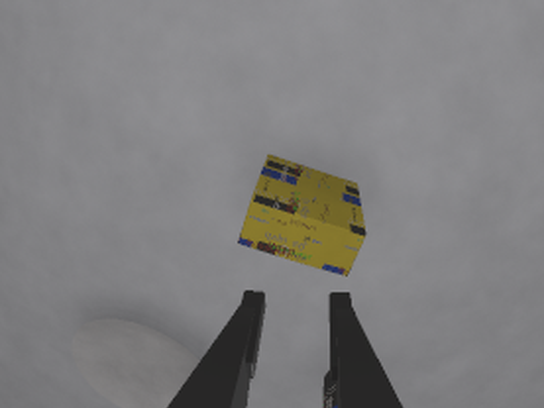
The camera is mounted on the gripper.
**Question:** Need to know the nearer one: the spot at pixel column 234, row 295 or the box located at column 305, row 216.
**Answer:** box located at column 305, row 216

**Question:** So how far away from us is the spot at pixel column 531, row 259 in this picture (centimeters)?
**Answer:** 37.3

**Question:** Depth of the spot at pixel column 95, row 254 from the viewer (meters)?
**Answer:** 0.425

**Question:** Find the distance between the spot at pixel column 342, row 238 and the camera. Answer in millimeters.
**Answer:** 280

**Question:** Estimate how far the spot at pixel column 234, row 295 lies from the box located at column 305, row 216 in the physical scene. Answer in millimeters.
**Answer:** 178

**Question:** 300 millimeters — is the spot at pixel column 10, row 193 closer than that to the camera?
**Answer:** No

